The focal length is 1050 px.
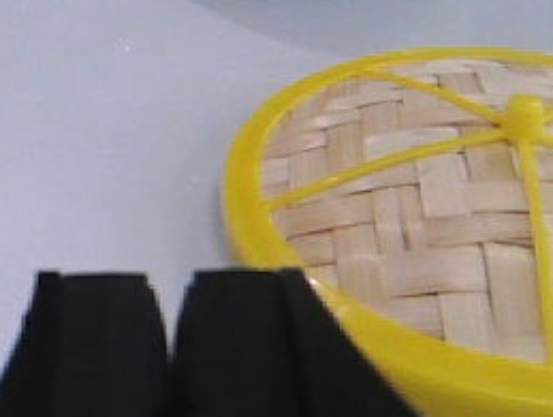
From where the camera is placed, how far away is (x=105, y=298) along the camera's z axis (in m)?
0.111

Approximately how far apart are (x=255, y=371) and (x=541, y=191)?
29.4 cm

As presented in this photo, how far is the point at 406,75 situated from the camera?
464 mm

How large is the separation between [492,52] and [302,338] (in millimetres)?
416

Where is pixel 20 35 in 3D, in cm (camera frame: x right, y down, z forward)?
(-13.6, -9.1, 54.5)

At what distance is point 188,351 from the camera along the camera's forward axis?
106 mm

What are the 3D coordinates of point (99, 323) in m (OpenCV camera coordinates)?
(-0.018, 0.011, 0.106)

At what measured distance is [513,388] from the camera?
1.083 feet

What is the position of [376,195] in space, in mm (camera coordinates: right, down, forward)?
(36, -5, 386)

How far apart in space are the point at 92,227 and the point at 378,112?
12.4 cm

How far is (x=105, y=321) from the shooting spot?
10.7 centimetres

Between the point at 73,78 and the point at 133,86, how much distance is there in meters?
0.031

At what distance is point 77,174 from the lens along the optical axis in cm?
44.3

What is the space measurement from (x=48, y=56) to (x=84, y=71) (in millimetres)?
26

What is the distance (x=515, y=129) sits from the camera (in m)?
0.400

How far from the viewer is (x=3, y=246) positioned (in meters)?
0.402

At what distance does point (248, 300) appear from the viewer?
0.115 meters

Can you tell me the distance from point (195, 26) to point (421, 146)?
19.9 cm
